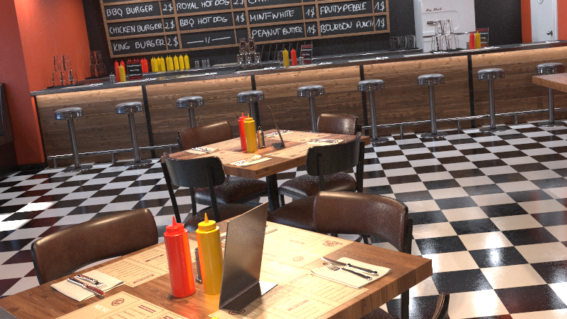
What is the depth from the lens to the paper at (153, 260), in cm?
216.2
